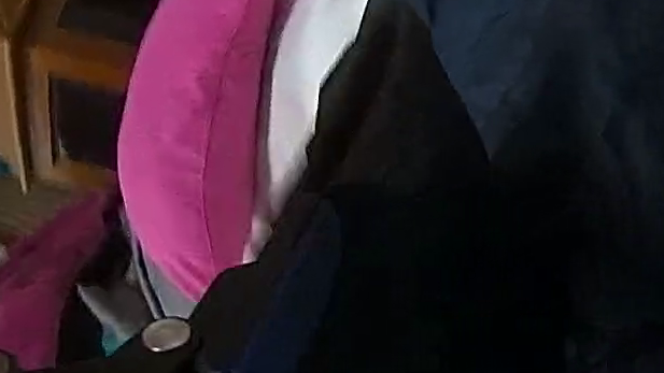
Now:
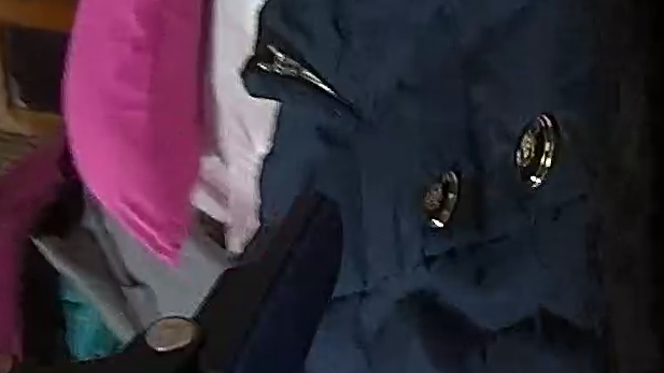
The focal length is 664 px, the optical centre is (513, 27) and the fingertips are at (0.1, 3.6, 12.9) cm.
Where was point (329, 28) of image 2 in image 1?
[392, 105]
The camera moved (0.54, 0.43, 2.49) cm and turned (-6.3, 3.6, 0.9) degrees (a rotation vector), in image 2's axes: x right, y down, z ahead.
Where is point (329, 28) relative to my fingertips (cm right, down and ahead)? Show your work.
Match in image 1: (392, 105)
Lens distortion: too large to triangulate
Depth by eye ≈ 29.8 cm
Right of the camera ≈ -8.5 cm
Down from the camera ≈ 0.1 cm
Offset = (right, down, depth) - fingertips = (-8.5, 0.1, 29.8) - (0.1, 3.6, 12.9) = (-8.6, -3.5, 16.9) cm
Would the fingertips close on that exact spot? no
